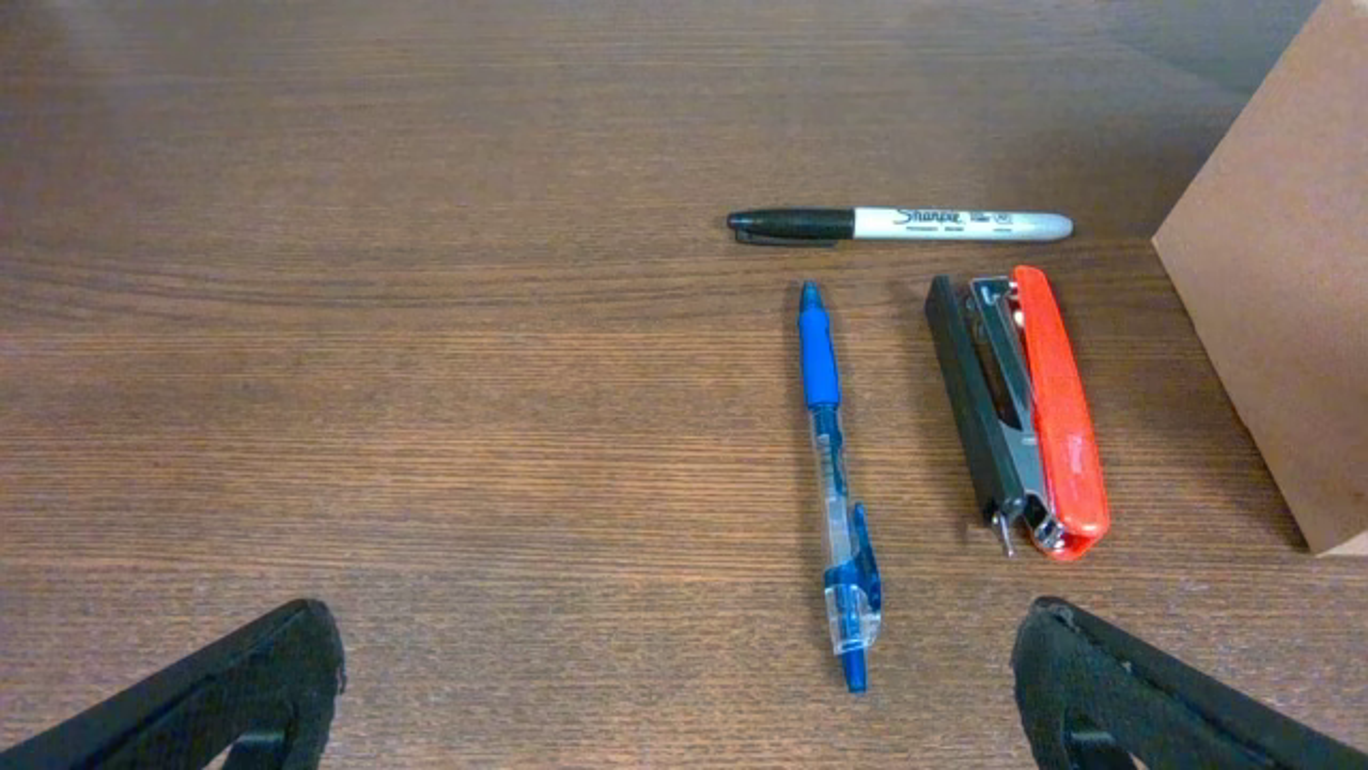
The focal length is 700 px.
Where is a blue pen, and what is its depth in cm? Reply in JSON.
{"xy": [851, 570], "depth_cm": 20.0}
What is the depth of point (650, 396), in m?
0.25
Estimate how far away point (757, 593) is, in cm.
20.7
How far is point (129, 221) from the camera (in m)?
0.31
